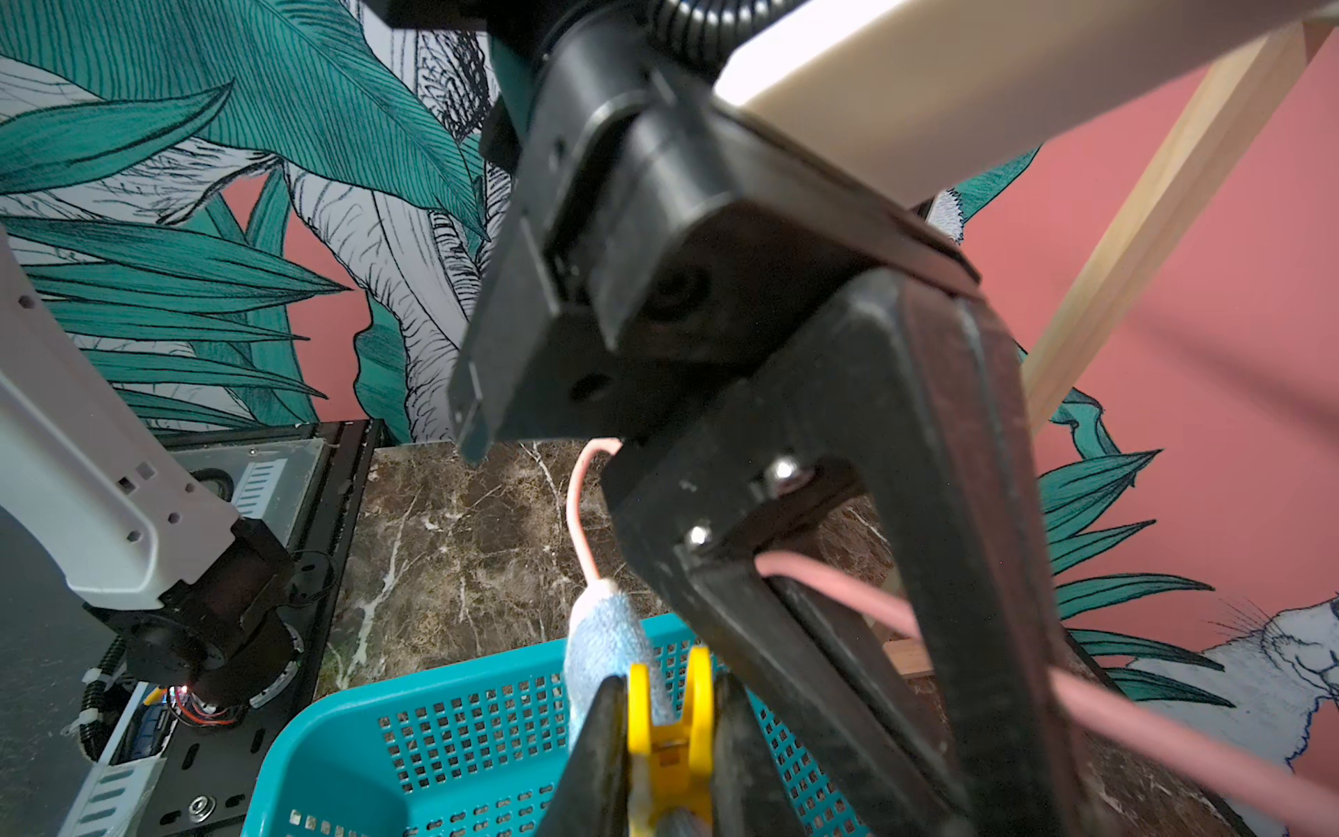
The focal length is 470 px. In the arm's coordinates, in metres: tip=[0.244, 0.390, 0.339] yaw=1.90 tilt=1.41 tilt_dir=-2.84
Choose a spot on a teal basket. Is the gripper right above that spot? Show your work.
Teal basket: at (429, 754)
Going straight down, the gripper lands at: (666, 698)
Gap right in the picture ~ -0.120 m
Gap up in the picture ~ 0.088 m, after correcting for the viewing angle (in raw pixels, the point is below the landing spot)
Picture right, in the arm's axes = (cos(yaw), sin(yaw)) = (cos(1.90), sin(1.90)) = (-0.323, 0.946)
Picture up, in the arm's axes = (-sin(yaw), cos(yaw)) = (-0.946, -0.323)
Move = gap right * picture right + gap up * picture up = -0.120 * (-0.323, 0.946) + 0.088 * (-0.946, -0.323) = (-0.044, -0.142) m
New position = tip + move = (0.244, 0.390) + (-0.044, -0.142) = (0.200, 0.248) m
Distance to move = sqrt((-0.044)**2 + (-0.142)**2) = 0.149 m
Lined up (within 0.02 m)? 0.149 >= 0.02, so no
